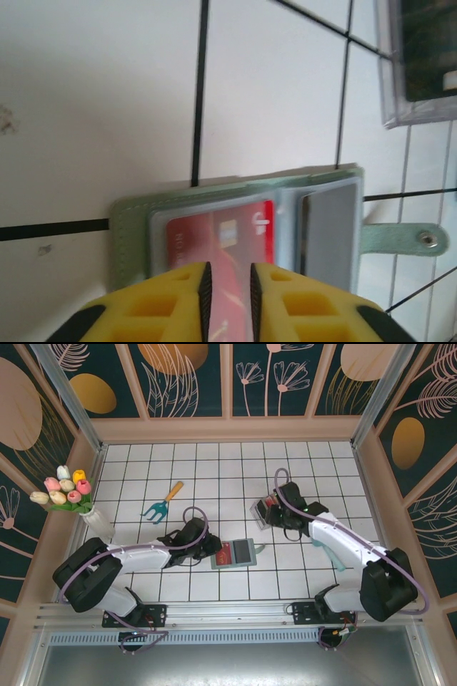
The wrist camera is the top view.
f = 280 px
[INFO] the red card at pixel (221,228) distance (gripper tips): 2 centimetres.
